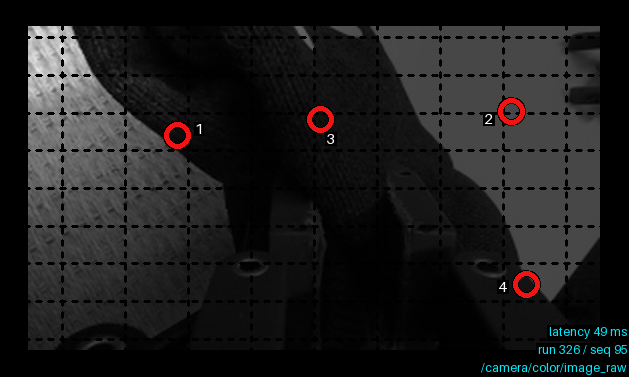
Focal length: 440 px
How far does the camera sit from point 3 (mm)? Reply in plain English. That's 88 mm.
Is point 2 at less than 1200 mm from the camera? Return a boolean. True
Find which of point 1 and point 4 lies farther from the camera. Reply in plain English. Probably point 1.
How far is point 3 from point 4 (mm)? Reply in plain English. I'd say 47 mm.
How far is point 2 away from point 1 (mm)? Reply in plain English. Close to 476 mm.
